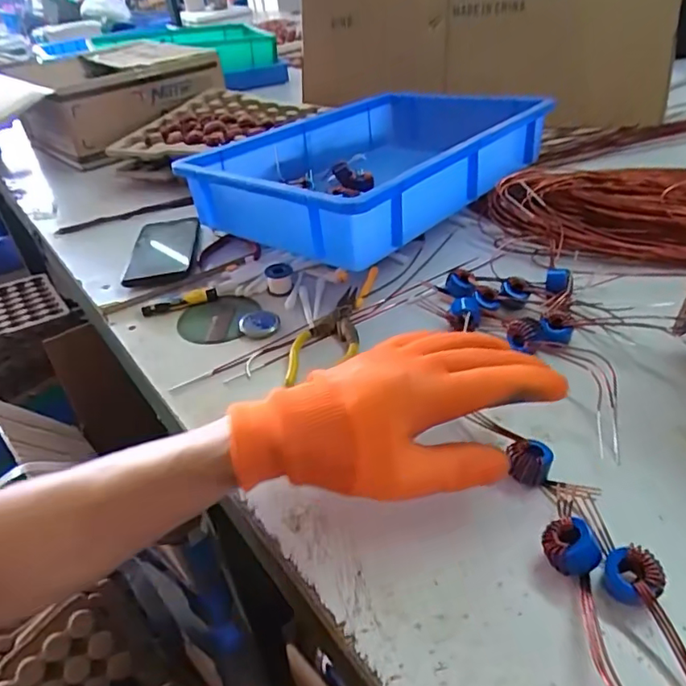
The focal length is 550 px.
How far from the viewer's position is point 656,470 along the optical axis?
0.373 meters

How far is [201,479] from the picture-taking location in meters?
0.328

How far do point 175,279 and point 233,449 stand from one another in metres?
0.340

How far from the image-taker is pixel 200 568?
2.518 ft

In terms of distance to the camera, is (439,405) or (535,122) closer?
(439,405)

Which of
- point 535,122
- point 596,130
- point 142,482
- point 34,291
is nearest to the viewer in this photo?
point 142,482

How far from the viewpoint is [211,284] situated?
0.608 m

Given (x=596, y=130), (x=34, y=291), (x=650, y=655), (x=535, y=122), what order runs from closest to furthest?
(x=650, y=655), (x=535, y=122), (x=596, y=130), (x=34, y=291)

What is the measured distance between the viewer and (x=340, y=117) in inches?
32.70

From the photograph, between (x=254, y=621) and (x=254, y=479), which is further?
(x=254, y=621)

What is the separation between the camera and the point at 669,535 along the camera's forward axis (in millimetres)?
334

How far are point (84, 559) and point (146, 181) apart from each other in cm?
63.5

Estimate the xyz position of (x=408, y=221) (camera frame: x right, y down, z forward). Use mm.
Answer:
(66, -124, 554)

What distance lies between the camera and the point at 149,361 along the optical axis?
509 millimetres

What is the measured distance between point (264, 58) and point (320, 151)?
0.779 meters

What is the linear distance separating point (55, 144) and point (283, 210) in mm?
661

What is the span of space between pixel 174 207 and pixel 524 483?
58.6 centimetres

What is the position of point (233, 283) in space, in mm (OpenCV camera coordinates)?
(-121, -66, 606)

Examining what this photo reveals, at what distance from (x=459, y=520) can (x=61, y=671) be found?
0.636 meters

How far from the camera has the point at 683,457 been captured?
384mm

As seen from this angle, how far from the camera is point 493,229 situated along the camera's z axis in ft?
2.199

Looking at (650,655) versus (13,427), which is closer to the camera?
(650,655)

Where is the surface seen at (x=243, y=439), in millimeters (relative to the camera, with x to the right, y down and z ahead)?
(-58, 56, 320)
